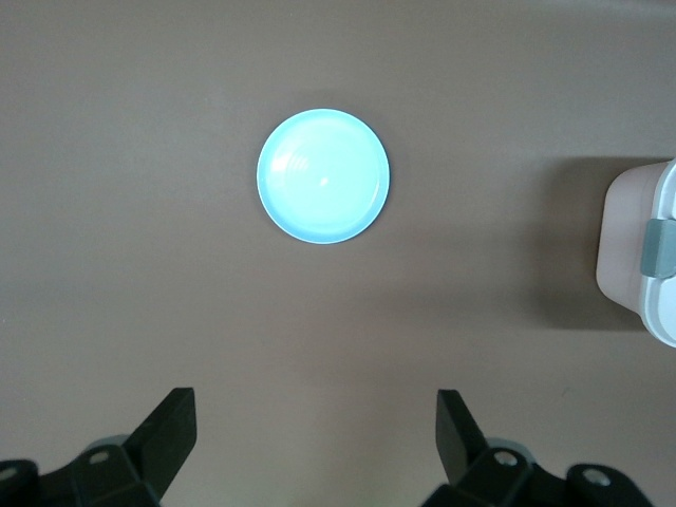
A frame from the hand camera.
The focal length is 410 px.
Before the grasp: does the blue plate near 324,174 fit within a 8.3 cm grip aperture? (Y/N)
N
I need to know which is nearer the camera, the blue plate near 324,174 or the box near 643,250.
The box
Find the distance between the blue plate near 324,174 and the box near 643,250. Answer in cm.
40.3 cm
